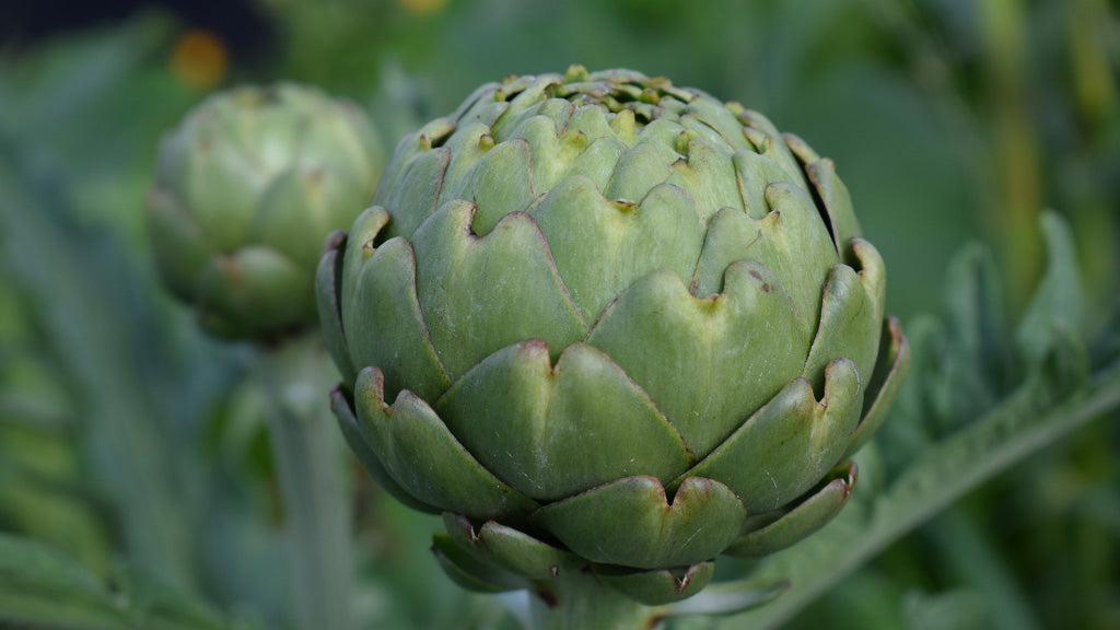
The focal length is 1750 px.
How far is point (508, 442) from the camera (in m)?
0.31
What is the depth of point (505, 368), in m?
0.30
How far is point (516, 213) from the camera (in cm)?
31.0
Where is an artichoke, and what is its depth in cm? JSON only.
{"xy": [607, 335], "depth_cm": 30.5}
